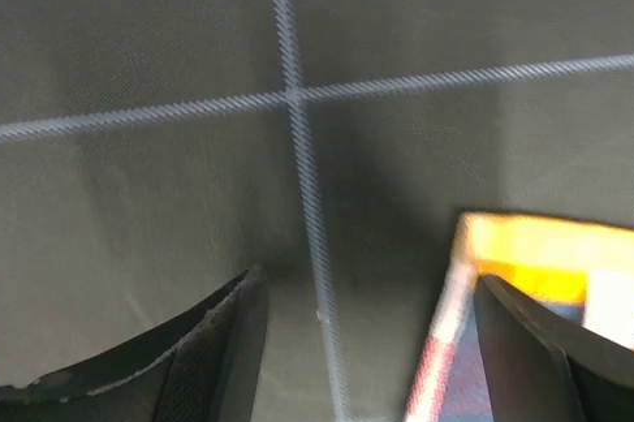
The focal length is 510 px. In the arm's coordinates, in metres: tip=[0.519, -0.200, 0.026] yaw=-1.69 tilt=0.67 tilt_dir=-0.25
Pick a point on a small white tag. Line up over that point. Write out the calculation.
Small white tag: at (613, 305)
Where the gripper would land: (368, 273)
Gap right in the image ≈ 0.080 m
Gap up in the image ≈ -0.013 m
Image right, in the arm's axes = (cos(yaw), sin(yaw)) = (cos(-1.69), sin(-1.69)) = (-0.119, -0.993)
Image up, in the arm's axes = (-sin(yaw), cos(yaw)) = (0.993, -0.119)
Move = gap right × image right + gap up × image up = 0.080 × (-0.119, -0.993) + (-0.013) × (0.993, -0.119) = (-0.022, -0.078) m
Goal = tip + move = (0.519, -0.200) + (-0.022, -0.078) = (0.497, -0.278) m
Length of the move = √((-0.022)² + (-0.078)²) = 0.081 m
Lined up already (within 0.02 m)? 0.081 ≥ 0.02, so no
